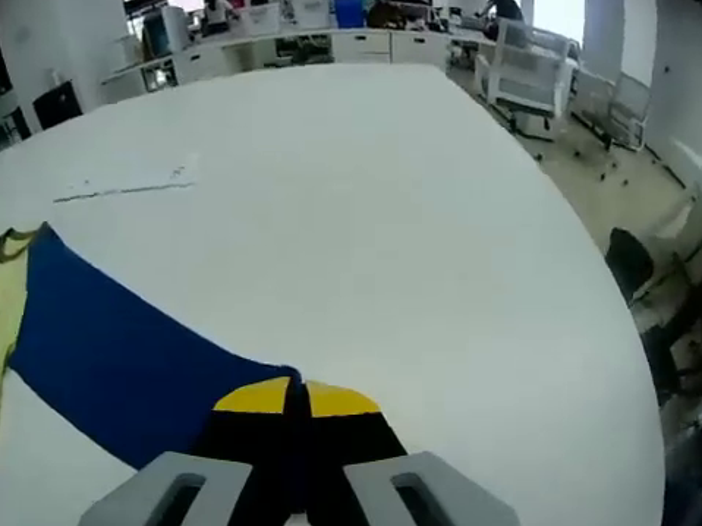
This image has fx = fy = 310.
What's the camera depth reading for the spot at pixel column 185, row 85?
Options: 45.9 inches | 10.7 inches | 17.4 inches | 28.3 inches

28.3 inches

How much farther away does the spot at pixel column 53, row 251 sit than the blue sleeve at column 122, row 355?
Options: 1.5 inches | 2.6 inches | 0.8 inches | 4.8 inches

2.6 inches

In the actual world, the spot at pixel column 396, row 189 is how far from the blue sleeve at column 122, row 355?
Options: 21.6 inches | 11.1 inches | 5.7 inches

11.1 inches

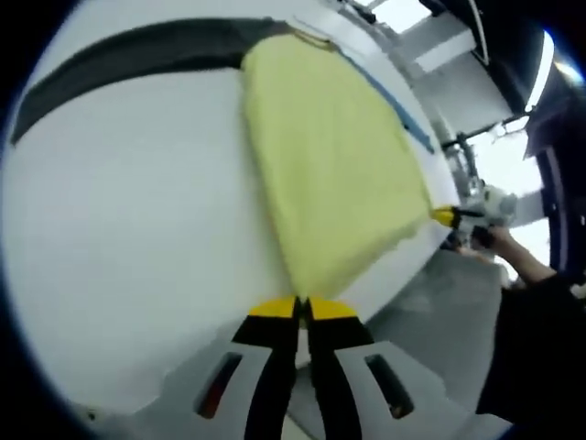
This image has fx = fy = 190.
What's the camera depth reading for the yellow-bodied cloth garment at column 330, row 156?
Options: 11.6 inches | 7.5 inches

7.5 inches

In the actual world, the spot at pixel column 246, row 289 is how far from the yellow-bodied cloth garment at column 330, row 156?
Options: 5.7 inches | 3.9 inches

5.7 inches

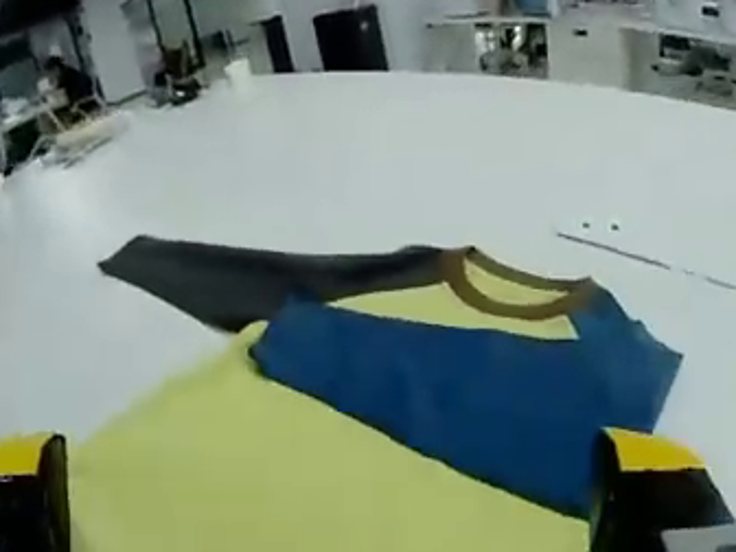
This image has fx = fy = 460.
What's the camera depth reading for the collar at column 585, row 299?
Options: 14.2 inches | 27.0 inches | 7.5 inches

14.2 inches

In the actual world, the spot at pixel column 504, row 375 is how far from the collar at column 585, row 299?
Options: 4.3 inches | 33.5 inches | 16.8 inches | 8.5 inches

4.3 inches

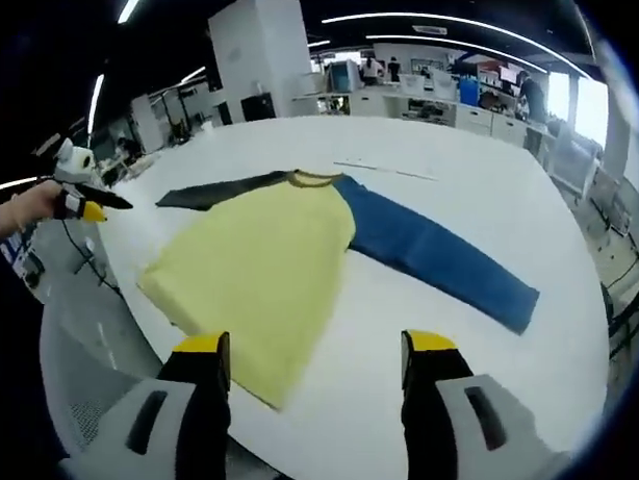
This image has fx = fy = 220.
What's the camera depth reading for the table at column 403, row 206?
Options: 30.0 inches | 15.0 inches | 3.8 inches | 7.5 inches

15.0 inches

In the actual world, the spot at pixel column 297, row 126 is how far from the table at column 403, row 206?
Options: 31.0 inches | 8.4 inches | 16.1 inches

31.0 inches

